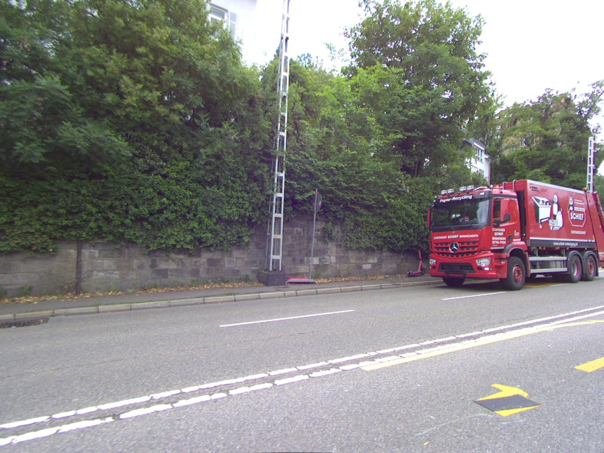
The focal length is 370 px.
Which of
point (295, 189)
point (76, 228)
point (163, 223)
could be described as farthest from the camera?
point (295, 189)

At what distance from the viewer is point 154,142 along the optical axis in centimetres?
976

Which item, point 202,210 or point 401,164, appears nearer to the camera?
point 202,210

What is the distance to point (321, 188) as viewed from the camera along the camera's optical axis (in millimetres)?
12887

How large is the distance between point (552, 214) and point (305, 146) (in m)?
9.29

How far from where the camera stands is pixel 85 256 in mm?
9459

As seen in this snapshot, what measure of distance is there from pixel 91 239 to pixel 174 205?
2223mm

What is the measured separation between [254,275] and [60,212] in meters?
5.55

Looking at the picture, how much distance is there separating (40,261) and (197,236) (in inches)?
151

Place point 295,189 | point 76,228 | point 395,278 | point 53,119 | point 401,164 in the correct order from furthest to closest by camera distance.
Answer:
point 401,164 → point 395,278 → point 295,189 → point 76,228 → point 53,119

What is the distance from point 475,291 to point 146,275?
942cm

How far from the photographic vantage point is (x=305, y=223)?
43.4ft

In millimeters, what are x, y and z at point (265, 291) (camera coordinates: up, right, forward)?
(-1760, -1036, 10403)

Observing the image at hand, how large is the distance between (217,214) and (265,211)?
64.5 inches

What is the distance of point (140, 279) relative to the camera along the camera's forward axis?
1006cm

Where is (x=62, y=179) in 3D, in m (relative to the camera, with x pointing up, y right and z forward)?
(1.09, -5.80, 8.89)

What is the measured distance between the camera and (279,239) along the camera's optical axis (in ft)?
39.4

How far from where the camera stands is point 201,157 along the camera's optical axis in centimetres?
1043

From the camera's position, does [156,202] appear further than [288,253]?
No

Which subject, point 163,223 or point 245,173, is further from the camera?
point 245,173

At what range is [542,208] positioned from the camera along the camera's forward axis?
43.5 feet

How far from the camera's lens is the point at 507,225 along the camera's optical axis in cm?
1216

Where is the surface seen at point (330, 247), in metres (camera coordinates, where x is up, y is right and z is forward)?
(-0.76, 1.06, 13.77)
